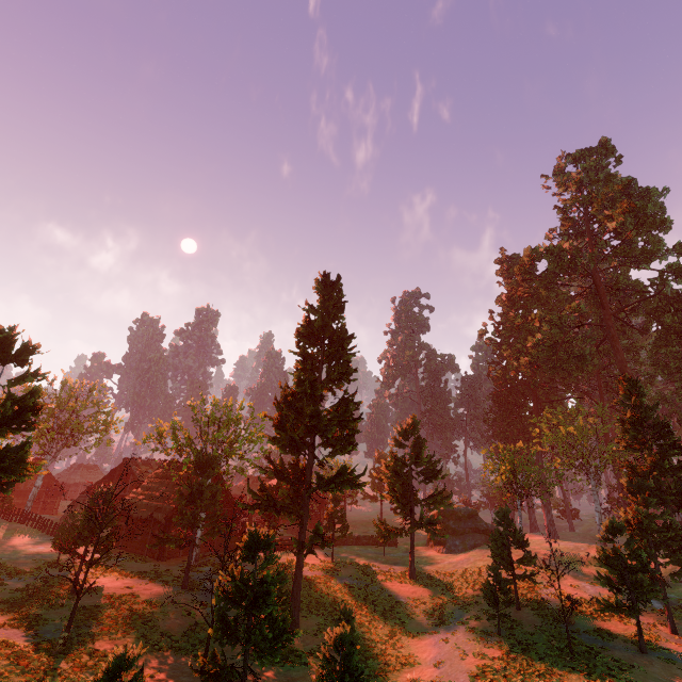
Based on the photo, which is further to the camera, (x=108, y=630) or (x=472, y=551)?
(x=472, y=551)

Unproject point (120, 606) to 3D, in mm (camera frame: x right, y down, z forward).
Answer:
(-12634, 15265, 19578)

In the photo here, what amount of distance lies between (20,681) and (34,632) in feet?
18.8

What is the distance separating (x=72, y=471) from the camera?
66125 millimetres

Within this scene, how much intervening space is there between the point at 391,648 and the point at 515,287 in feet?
159

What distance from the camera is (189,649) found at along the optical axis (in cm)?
1709

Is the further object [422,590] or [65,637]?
[422,590]

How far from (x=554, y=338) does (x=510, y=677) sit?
139 feet

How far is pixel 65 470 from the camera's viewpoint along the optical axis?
6781 centimetres

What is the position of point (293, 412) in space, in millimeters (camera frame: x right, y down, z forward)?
(-3422, 5191, 24609)

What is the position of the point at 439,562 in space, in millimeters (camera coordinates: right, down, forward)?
(10208, 22898, 35312)

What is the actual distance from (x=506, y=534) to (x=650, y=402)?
126 feet

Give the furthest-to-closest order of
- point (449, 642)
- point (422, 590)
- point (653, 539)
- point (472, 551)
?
point (472, 551), point (422, 590), point (653, 539), point (449, 642)

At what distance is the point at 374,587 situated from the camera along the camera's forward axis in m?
28.1

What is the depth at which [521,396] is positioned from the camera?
5459 centimetres

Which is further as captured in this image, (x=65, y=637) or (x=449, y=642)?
(x=449, y=642)

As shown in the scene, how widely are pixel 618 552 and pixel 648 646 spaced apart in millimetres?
5043

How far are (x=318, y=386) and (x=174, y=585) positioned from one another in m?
16.9

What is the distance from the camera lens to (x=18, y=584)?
2158 cm

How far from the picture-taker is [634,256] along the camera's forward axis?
45438 mm

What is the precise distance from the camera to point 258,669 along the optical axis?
16.3 metres

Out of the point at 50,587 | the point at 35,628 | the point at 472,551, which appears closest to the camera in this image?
the point at 35,628

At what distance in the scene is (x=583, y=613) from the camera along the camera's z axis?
72.9 ft
